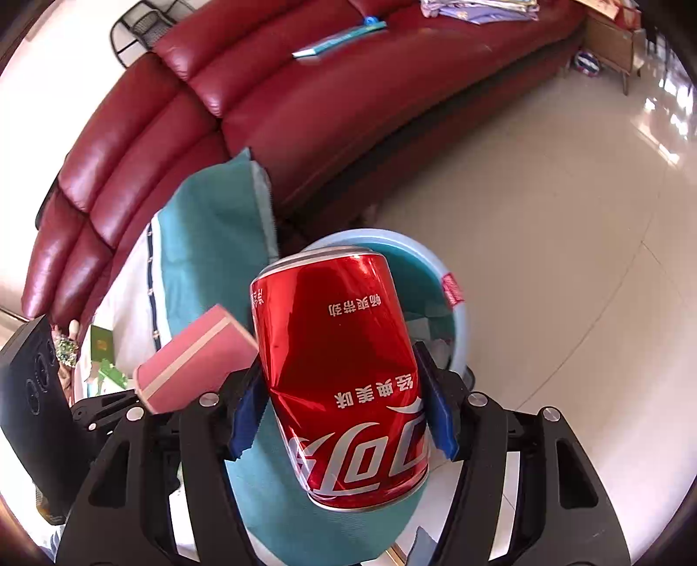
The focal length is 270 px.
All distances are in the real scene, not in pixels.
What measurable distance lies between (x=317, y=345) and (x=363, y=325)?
0.016m

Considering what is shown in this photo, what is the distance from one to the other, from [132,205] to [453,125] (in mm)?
1148

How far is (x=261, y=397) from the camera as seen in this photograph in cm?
9.2

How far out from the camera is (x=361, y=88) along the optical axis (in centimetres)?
46.3

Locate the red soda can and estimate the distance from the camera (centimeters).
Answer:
(343, 382), 8.2 centimeters

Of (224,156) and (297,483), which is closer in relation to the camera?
(297,483)

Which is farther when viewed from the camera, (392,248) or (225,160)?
(225,160)

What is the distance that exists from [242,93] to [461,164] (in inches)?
31.58

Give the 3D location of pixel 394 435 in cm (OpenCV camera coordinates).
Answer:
(1.6, 5.1, 7.9)

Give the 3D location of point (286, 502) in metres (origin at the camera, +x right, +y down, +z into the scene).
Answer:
(-0.053, 0.189, 0.168)

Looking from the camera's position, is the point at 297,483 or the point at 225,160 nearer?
the point at 297,483

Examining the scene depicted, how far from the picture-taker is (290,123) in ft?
1.605

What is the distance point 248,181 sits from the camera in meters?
0.471

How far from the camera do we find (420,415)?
0.084 m

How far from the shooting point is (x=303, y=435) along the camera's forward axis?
8.1cm

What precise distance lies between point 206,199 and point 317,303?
1.645ft

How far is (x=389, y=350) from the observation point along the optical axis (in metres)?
0.087

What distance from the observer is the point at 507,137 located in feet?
2.365
